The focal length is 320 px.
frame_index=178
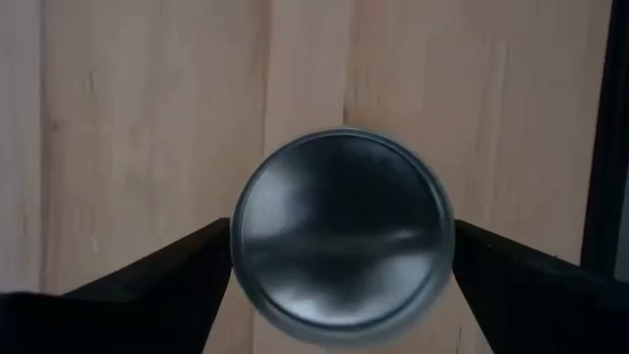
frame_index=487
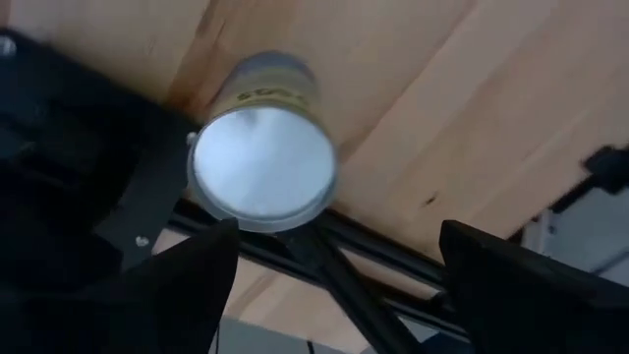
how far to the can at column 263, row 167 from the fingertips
5.8 cm
